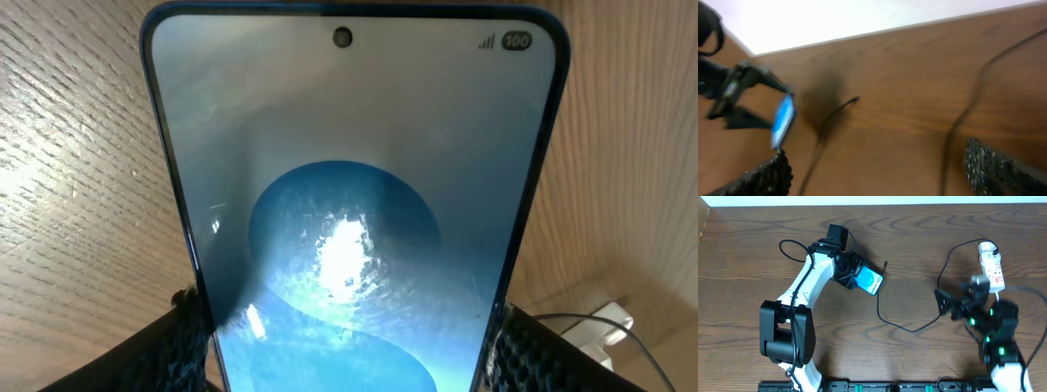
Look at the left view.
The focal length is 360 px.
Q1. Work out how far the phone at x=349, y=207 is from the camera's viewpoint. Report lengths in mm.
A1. Estimated at 77 millimeters.

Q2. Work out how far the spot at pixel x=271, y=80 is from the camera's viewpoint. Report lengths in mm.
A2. Estimated at 68 millimeters.

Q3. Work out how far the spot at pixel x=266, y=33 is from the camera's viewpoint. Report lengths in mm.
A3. Estimated at 65 millimeters.

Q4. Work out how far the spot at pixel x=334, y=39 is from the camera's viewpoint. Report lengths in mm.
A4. Estimated at 65 millimeters.

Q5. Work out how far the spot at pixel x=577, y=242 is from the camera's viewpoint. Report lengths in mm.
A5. Estimated at 324 millimeters.

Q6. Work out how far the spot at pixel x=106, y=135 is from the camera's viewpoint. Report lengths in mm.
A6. Estimated at 130 millimeters.

